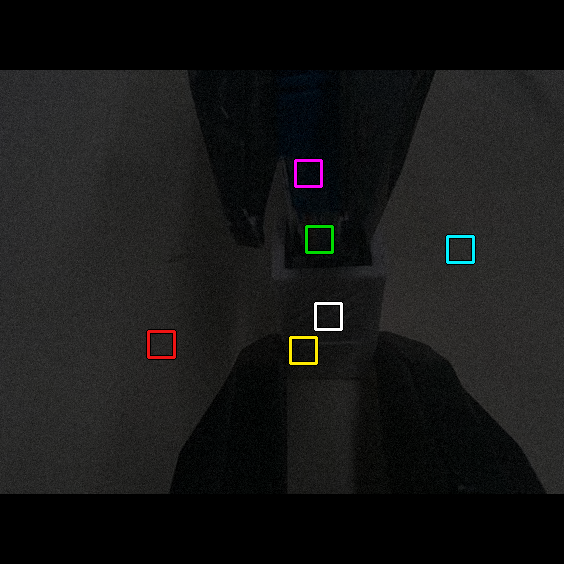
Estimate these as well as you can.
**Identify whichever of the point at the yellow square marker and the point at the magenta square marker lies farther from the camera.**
point at the yellow square marker

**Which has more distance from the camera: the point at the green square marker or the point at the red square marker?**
point at the red square marker

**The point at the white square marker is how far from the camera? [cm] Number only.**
8.6

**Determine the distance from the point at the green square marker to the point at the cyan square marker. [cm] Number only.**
5.9

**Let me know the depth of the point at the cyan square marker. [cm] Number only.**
12.4

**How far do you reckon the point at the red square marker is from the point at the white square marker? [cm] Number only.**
5.0

